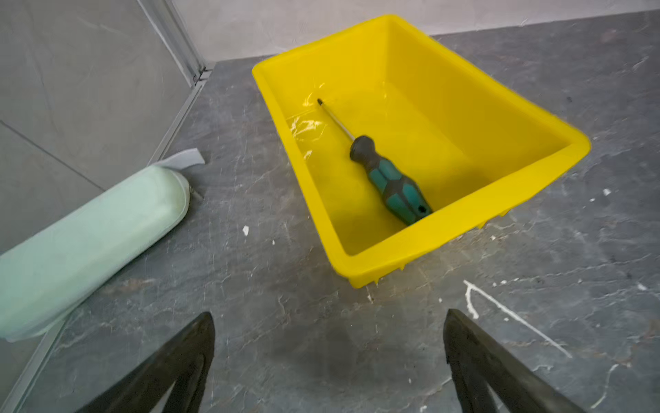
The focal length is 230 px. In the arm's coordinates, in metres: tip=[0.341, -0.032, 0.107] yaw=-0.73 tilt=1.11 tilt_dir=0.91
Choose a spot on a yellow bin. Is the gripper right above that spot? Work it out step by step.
Yellow bin: pixel (429, 237)
Where the gripper would land: (346, 355)
Gap right in the picture ≈ 0.054 m
Gap up in the picture ≈ 0.044 m
Picture right, in the arm's axes = (cos(yaw), sin(yaw)) = (cos(-0.73), sin(-0.73)) = (0.745, -0.667)
Picture up, in the arm's axes = (-sin(yaw), cos(yaw)) = (0.667, 0.745)
Move = gap right * picture right + gap up * picture up = 0.054 * (0.745, -0.667) + 0.044 * (0.667, 0.745) = (0.070, -0.003) m
Target = tip + move = (0.341, -0.032) + (0.070, -0.003) = (0.411, -0.035) m
Length of the move = sqrt(0.070^2 + (-0.003)^2) = 0.070 m
Lined up (within 0.02 m)? 0.070 >= 0.02, so no
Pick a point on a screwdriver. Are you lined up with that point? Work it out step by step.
Screwdriver: pixel (389, 181)
Where the gripper would land: (346, 355)
Gap right in the picture ≈ 0.047 m
Gap up in the picture ≈ 0.113 m
Picture right, in the arm's axes = (cos(yaw), sin(yaw)) = (cos(-0.73), sin(-0.73)) = (0.745, -0.667)
Picture up, in the arm's axes = (-sin(yaw), cos(yaw)) = (0.667, 0.745)
Move = gap right * picture right + gap up * picture up = 0.047 * (0.745, -0.667) + 0.113 * (0.667, 0.745) = (0.110, 0.053) m
Target = tip + move = (0.341, -0.032) + (0.110, 0.053) = (0.451, 0.021) m
Length of the move = sqrt(0.110^2 + 0.053^2) = 0.122 m
Lined up (within 0.02 m)? 0.122 >= 0.02, so no
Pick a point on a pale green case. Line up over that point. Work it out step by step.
Pale green case: pixel (83, 232)
Where the gripper would land: (346, 355)
Gap right in the picture ≈ -0.235 m
Gap up in the picture ≈ 0.092 m
Picture right, in the arm's axes = (cos(yaw), sin(yaw)) = (cos(-0.73), sin(-0.73)) = (0.745, -0.667)
Picture up, in the arm's axes = (-sin(yaw), cos(yaw)) = (0.667, 0.745)
Move = gap right * picture right + gap up * picture up = -0.235 * (0.745, -0.667) + 0.092 * (0.667, 0.745) = (-0.114, 0.225) m
Target = tip + move = (0.341, -0.032) + (-0.114, 0.225) = (0.227, 0.193) m
Length of the move = sqrt((-0.114)^2 + 0.225^2) = 0.252 m
Lined up to begin with (within 0.02 m)? 0.252 >= 0.02, so no
